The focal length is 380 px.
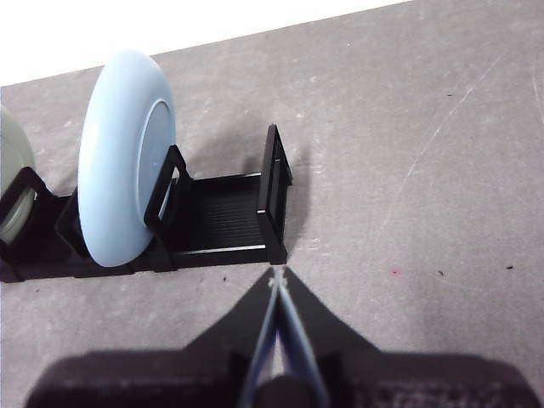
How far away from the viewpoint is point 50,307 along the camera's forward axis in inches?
15.84

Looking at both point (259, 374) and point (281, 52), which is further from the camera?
point (281, 52)

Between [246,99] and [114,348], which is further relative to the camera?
[246,99]

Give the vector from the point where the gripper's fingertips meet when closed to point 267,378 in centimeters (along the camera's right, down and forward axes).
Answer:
(-0.3, 2.2, -2.8)

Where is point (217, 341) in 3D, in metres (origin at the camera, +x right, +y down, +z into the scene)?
(-0.013, 0.029, 0.081)

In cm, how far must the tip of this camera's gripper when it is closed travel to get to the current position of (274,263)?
23.9

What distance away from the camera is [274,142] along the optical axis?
0.382 metres

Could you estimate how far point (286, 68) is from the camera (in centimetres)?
61.5

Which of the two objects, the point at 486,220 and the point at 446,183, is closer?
the point at 486,220

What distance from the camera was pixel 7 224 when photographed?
436 mm

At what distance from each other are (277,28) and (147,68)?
469mm

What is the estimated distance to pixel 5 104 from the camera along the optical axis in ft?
2.584

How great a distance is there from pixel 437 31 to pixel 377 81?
0.471 ft

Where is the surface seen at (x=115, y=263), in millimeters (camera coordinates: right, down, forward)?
(-144, 53, 338)

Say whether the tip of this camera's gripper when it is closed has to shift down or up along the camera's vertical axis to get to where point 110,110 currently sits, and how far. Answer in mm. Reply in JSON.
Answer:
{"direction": "up", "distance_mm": 91}

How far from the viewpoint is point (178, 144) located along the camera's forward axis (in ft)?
1.797

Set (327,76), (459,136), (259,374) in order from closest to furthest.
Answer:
(259,374)
(459,136)
(327,76)

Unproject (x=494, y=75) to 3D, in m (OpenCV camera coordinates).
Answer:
(0.268, -0.159, 0.478)

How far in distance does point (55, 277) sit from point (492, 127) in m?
0.510

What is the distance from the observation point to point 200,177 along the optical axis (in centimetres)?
48.9

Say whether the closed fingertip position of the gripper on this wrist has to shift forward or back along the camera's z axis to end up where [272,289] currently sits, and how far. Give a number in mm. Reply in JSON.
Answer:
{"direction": "back", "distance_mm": 24}

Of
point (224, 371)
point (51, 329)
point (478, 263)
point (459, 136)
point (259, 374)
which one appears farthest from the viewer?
point (459, 136)

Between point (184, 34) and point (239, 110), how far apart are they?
293 mm

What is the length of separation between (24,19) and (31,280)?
0.588 meters

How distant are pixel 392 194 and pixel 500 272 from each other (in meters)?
0.121

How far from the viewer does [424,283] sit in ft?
1.056

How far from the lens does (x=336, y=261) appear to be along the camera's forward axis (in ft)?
1.172
